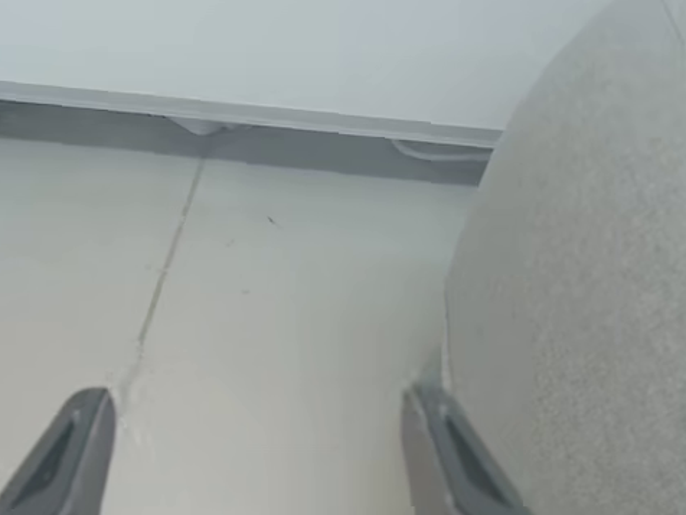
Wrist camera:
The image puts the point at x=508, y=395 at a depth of 31.3 cm.
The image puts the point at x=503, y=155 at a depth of 40.3 cm.
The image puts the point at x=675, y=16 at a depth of 31.7 cm.
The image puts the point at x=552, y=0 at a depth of 63.8 cm.
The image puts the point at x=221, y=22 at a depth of 64.7 cm.
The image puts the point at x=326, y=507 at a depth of 48.9 cm.
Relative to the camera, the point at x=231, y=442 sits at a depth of 51.8 cm.
